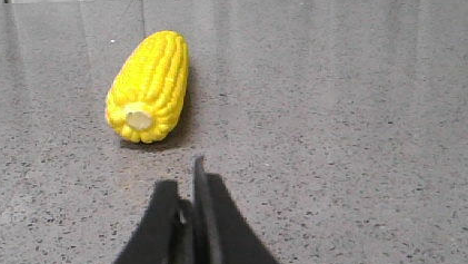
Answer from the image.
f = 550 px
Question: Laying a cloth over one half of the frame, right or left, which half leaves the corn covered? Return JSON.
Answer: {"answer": "left"}

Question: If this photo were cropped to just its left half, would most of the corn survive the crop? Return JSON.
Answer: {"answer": "yes"}

